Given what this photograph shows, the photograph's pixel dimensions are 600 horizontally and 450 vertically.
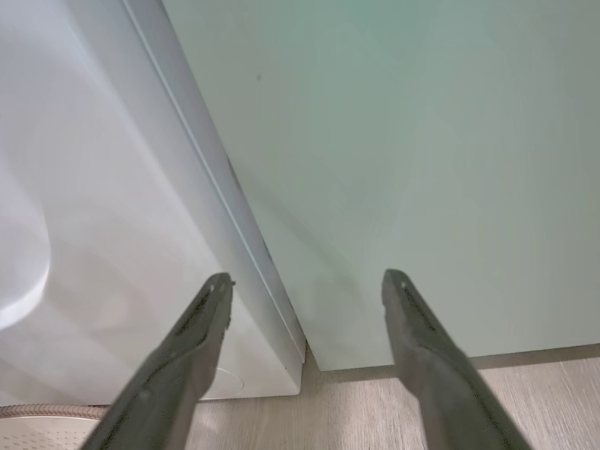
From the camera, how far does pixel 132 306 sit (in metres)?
0.315

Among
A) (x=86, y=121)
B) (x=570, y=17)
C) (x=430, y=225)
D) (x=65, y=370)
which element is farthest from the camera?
(x=65, y=370)

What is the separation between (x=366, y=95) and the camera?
0.185 m

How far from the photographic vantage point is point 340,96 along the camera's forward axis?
186 millimetres

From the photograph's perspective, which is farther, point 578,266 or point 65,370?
point 65,370

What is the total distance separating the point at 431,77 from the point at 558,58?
0.060 metres

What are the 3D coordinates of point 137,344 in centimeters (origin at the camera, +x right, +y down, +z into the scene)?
(-15.9, 11.8, 36.4)

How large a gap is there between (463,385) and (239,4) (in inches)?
6.38

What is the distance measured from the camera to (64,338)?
358 mm

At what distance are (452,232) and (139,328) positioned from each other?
0.924ft

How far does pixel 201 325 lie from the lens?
84mm

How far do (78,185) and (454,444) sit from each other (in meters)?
0.233

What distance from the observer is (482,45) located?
0.167 m

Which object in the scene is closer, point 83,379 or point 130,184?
point 130,184

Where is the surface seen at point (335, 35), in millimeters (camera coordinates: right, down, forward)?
(16, -85, 165)

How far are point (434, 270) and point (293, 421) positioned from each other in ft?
0.975

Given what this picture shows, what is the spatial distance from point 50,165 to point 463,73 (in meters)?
0.227

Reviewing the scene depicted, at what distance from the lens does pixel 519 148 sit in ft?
0.675

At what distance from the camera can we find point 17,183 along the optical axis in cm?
24.4

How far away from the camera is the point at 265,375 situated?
411 mm

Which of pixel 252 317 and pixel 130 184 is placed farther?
pixel 252 317

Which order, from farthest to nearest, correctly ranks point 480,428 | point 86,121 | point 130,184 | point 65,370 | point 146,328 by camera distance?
point 65,370, point 146,328, point 130,184, point 86,121, point 480,428

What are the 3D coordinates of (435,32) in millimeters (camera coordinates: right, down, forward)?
(60, -86, 164)
